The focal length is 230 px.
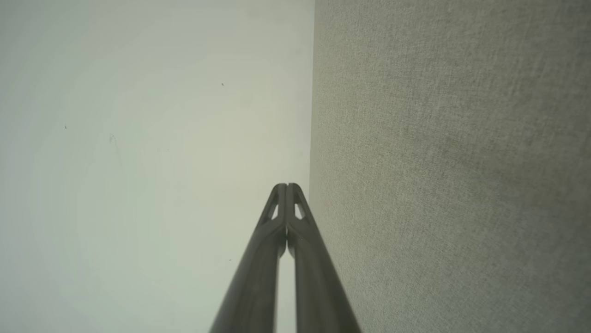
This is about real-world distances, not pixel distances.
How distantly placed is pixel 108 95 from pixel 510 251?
2.235 ft

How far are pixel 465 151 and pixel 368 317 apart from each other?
0.20 metres

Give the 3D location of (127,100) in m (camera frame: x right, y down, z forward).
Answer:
(-0.378, -0.189, 0.502)

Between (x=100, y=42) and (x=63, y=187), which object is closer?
(x=100, y=42)

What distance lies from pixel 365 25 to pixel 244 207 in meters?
0.55

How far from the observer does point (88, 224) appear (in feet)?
1.98

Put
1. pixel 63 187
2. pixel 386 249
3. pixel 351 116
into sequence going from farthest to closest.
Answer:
pixel 63 187 → pixel 351 116 → pixel 386 249

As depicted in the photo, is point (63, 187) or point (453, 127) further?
point (63, 187)

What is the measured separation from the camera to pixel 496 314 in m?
0.11

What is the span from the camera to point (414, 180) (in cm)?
16.1

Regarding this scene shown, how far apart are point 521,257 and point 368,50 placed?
0.639ft

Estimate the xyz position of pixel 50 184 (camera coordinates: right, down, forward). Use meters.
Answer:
(-0.612, 0.001, 0.542)

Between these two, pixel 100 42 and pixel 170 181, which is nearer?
pixel 100 42

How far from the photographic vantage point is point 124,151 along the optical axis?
1.805ft

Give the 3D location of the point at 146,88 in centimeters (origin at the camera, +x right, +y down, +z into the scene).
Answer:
(-33.3, -21.4, 50.1)

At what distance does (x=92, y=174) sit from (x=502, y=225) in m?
0.76

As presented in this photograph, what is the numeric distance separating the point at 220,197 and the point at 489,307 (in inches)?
24.41

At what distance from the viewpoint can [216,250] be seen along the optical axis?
715 mm

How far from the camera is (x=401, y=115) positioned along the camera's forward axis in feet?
0.56

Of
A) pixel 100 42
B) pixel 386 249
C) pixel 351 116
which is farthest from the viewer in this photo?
pixel 100 42

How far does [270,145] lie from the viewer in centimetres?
60.2

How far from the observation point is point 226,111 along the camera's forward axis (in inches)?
21.90

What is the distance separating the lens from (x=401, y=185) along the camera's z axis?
17.4 centimetres
